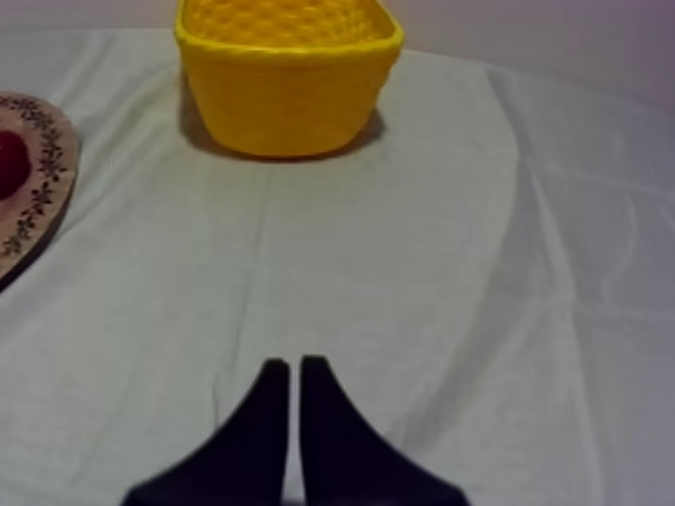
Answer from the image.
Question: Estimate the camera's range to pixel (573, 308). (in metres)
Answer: Approximately 0.350 metres.

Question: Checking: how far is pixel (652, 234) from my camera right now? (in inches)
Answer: Roughly 16.8 inches.

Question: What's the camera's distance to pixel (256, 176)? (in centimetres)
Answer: The camera is 39.8 centimetres from pixel (256, 176).

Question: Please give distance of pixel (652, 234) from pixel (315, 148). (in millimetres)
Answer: Approximately 320 millimetres.

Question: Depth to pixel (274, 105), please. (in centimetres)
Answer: 37.0 centimetres.

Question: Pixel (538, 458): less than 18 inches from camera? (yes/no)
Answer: yes

